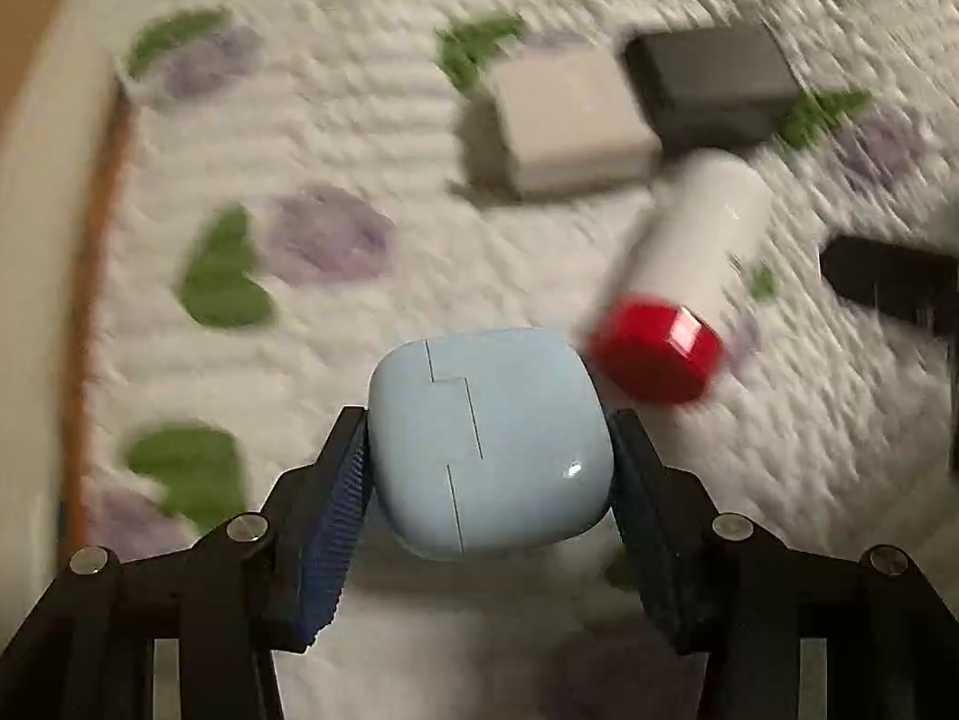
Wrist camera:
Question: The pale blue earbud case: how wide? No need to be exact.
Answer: 0.04 metres

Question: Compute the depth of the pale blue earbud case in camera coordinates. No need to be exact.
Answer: 0.10 metres

